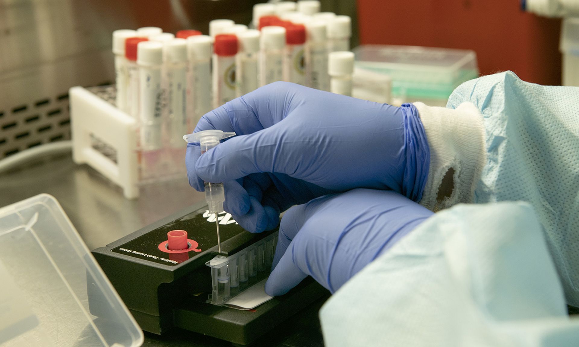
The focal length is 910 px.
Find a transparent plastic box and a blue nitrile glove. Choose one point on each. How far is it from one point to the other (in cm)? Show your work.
Transparent plastic box: pixel (419, 70), depth ≈ 90.9 cm
Blue nitrile glove: pixel (307, 150), depth ≈ 57.9 cm
Gap across the image ≈ 14.7 cm
Depth gap = 90.9 − 57.9 = 33.0 cm
Straight-line distance = √(gap across the image² + depth gap²) = √(14.7² + 33.0²) = 36.1 cm
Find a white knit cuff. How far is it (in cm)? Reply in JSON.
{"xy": [452, 153], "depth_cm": 58.6}
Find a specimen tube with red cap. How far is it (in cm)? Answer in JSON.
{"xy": [132, 76], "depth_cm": 77.1}
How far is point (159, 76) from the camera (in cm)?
75.7
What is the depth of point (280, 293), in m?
0.579
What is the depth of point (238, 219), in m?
0.617
